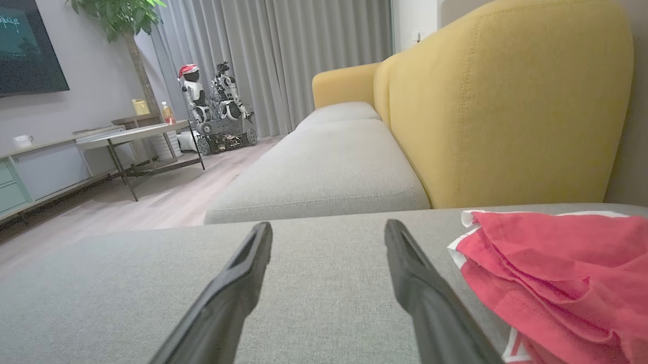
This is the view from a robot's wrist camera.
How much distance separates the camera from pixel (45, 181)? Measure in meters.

1.919 meters.

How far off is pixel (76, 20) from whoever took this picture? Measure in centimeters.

261.1 centimeters.

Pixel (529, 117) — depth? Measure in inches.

18.8 inches.

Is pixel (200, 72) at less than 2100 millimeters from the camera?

No.

